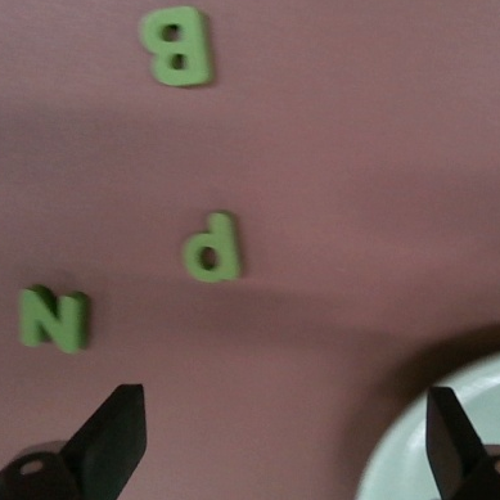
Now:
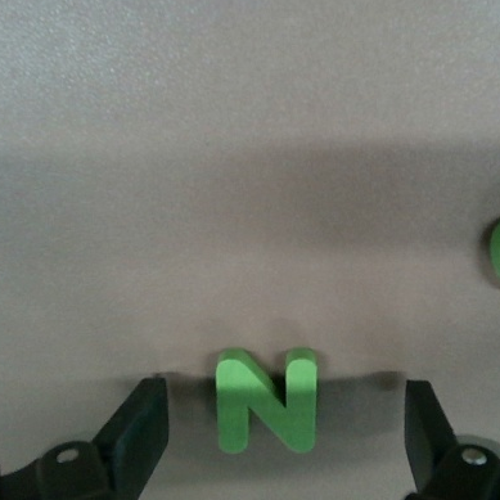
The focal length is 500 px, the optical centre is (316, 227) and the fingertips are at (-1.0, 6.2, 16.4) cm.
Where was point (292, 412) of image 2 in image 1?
[65, 328]
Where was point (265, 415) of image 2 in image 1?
[49, 328]
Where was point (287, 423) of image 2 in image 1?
[62, 334]
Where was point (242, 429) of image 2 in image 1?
[35, 333]
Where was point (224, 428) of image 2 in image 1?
[25, 331]
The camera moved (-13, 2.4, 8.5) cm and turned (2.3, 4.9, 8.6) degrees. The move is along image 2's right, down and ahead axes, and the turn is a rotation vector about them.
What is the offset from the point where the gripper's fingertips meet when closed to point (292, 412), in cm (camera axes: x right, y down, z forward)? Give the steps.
Match in image 1: (65, 328)
Lens distortion: small
Without the rotation = (65, 328) rotated by (-2.3, -4.9, -8.6) degrees = (27, 396)
Shift in x = 27 - 292 = -265 px
Pixels from centre = 27 - 316 = -289 px
Depth = (focal length · move right - pixels from centre · move ahead) / shift = (500 · (-13) - (-289) · 8.5) / (-265) = (-6500 - (-2456.5)) / (-265) = -4043.5 / (-265) = 15.3 cm
Right of the camera = (x - centre x) · depth / focal length = (292 - 316) · 15.3 / 500 = -0.7 cm
Down from the camera = (y - centre y) · depth / focal length = (412 - 227) · 15.3 / 500 = 5.7 cm
Offset = (right, down, depth) - fingertips = (-0.7, 5.7, 15.3) - (-1.0, 6.2, 16.4) = (0.3, -0.5, -1.1) cm
Between the fingers? yes
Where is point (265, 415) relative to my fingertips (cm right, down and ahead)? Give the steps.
Match in image 1: (49, 328)
Lens distortion: small
Without the rotation = (49, 328) rotated by (-2.3, -4.9, -8.6) degrees = (9, 399)
Shift in x = 9 - 265 = -256 px
Pixels from centre = 9 - 316 = -307 px
Depth = (focal length · move right - pixels from centre · move ahead) / shift = (500 · (-13) - (-307) · 8.5) / (-256) = (-6500 - (-2609.5)) / (-256) = -3890.5 / (-256) = 15.2 cm
Right of the camera = (x - centre x) · depth / focal length = (265 - 316) · 15.2 / 500 = -1.6 cm
Down from the camera = (y - centre y) · depth / focal length = (415 - 227) · 15.2 / 500 = 5.7 cm
Offset = (right, down, depth) - fingertips = (-1.6, 5.7, 15.2) - (-1.0, 6.2, 16.4) = (-0.6, -0.5, -1.2) cm
Between the fingers? yes
